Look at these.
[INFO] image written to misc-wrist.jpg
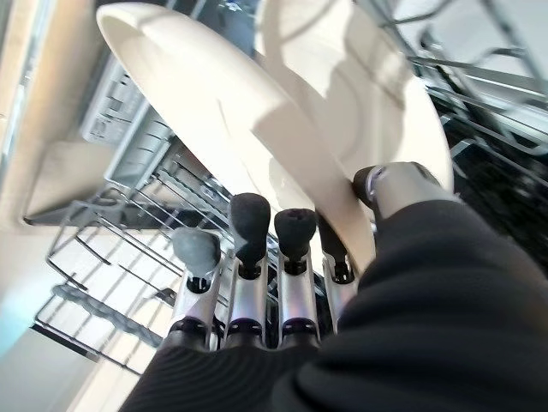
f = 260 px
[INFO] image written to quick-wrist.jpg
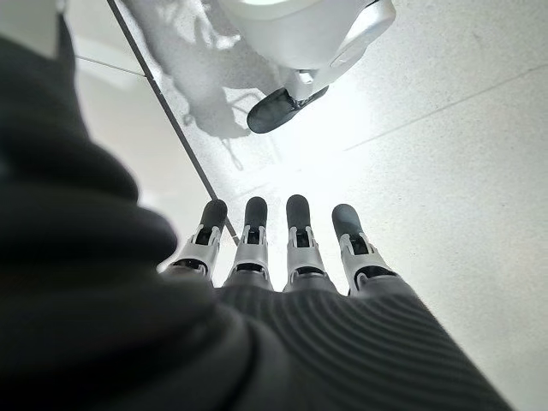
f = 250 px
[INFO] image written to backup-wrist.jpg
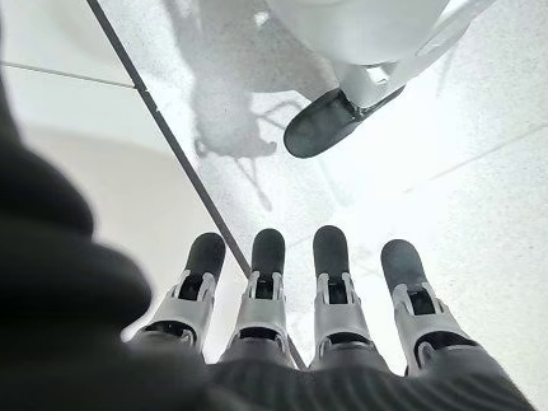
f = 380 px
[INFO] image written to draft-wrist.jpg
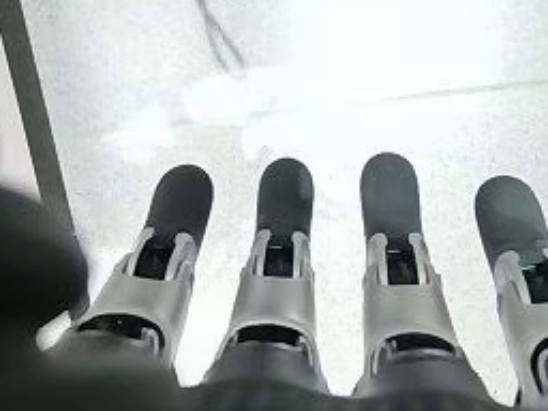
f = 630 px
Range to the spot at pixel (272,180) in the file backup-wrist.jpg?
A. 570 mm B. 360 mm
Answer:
A
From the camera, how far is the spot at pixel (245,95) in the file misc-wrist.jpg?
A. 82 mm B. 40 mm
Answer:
A
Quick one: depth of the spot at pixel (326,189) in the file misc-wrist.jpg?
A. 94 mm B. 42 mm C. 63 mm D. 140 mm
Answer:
A
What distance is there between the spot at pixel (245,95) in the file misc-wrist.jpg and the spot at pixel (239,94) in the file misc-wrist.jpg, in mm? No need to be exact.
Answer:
2 mm
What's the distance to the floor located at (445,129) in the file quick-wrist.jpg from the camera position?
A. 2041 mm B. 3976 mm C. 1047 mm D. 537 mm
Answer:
D
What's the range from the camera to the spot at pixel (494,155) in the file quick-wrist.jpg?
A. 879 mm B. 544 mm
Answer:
B
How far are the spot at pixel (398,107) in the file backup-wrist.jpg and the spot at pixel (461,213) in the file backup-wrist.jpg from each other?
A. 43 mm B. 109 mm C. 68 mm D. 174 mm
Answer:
D
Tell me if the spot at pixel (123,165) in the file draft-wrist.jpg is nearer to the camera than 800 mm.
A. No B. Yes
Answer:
B
